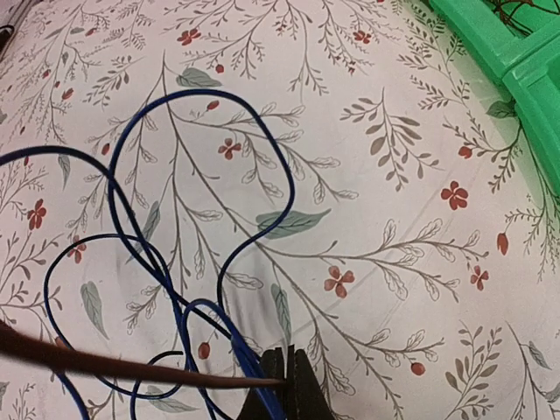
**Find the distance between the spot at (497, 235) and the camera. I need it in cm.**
about 13.4 cm

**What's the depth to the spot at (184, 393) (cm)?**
about 11.4 cm

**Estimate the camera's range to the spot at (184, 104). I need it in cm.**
about 16.6 cm

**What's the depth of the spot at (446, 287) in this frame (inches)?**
about 5.0 in

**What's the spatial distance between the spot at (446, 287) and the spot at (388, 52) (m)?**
about 0.155 m

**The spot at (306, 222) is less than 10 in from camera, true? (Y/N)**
Y

